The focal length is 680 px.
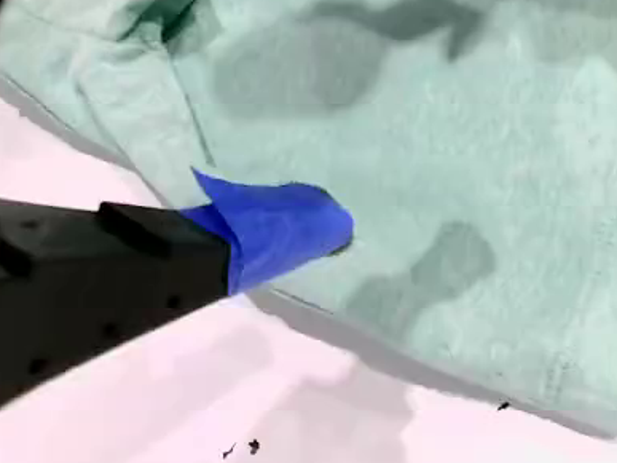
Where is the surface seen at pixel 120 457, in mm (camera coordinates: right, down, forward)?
(-46, 62, 182)

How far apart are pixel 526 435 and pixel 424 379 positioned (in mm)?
26

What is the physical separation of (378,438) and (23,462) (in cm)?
9.7

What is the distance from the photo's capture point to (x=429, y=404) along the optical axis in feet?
0.503

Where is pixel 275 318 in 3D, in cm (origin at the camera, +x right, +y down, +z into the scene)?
(-0.8, 2.5, 17.7)

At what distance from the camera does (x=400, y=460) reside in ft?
0.498

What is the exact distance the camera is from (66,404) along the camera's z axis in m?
0.195

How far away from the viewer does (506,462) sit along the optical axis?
0.142 meters

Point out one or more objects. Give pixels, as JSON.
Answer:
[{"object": "tshirt", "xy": [546, 162]}]

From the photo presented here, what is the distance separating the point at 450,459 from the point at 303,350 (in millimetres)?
46

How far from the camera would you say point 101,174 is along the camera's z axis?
0.711ft

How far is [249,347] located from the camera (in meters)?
0.178

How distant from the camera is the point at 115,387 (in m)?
0.190

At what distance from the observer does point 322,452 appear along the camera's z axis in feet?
0.525
